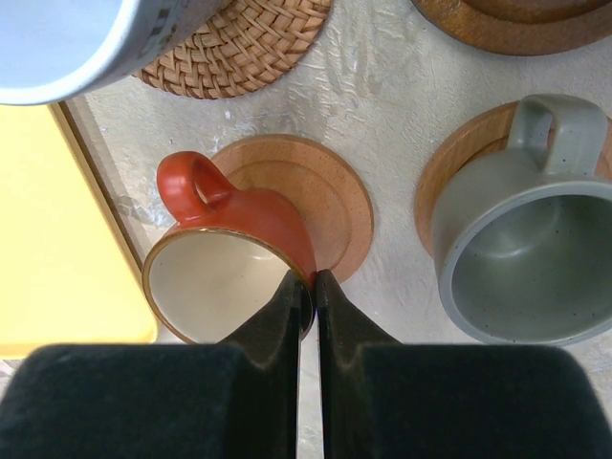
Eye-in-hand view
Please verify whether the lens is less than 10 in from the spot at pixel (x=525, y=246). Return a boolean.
True
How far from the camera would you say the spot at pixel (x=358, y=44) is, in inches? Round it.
6
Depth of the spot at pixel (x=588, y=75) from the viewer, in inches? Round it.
6
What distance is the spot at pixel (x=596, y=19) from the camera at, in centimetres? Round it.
12
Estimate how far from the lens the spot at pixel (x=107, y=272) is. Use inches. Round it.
9
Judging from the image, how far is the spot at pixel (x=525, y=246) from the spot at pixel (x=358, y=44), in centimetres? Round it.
11
